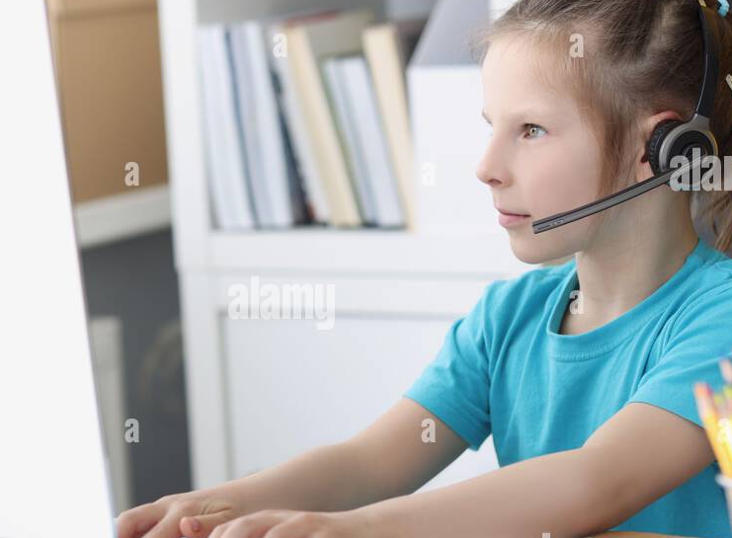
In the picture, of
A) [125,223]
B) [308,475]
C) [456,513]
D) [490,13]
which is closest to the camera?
[456,513]

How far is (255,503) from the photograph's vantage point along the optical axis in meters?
1.12

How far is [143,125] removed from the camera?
268 cm

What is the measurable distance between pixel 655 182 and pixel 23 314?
0.58 metres

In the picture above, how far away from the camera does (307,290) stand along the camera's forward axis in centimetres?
200

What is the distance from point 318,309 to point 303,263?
63 millimetres

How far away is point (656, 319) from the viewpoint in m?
1.23

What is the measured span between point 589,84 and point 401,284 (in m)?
0.74

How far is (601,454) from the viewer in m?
1.05

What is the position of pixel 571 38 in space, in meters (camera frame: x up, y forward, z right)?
(0.18, 1.24, 0.16)

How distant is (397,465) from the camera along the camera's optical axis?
1285mm

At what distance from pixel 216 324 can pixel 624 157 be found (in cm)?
92

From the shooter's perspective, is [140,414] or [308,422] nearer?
[308,422]

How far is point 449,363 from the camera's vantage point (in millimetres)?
1360

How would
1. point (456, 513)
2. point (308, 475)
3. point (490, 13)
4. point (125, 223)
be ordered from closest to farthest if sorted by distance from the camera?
point (456, 513) < point (308, 475) < point (490, 13) < point (125, 223)

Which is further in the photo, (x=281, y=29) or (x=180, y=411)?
(x=180, y=411)

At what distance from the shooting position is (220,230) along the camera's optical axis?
6.72ft

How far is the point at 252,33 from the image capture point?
6.55ft

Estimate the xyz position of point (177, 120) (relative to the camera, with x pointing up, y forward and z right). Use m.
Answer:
(0.19, 2.03, -0.25)

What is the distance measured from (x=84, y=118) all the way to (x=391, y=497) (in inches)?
56.5

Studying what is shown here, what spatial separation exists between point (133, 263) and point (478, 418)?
5.04 feet

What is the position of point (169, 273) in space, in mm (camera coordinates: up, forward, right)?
(-9, 2847, -363)

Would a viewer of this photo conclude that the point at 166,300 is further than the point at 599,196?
Yes
